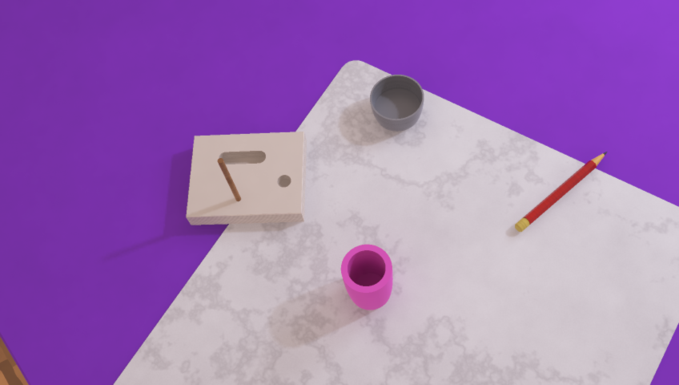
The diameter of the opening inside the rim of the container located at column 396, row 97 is 4.0 cm.
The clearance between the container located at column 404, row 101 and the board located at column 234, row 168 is 5.6 cm.
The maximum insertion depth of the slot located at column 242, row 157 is 1.0 cm.
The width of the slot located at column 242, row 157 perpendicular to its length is 1.1 cm.
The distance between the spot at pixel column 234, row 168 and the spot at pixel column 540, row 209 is 23.4 cm.
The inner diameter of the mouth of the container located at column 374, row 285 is 2.6 cm.
